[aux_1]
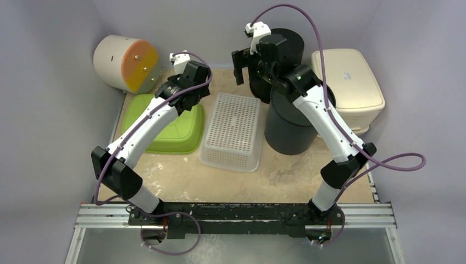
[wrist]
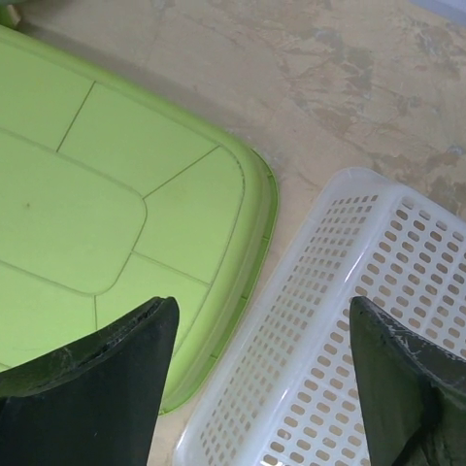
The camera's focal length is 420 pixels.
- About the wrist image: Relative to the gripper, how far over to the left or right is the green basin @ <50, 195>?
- Should be 16 centimeters to the left.
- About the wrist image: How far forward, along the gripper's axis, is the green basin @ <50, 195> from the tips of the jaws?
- 15 centimeters forward.
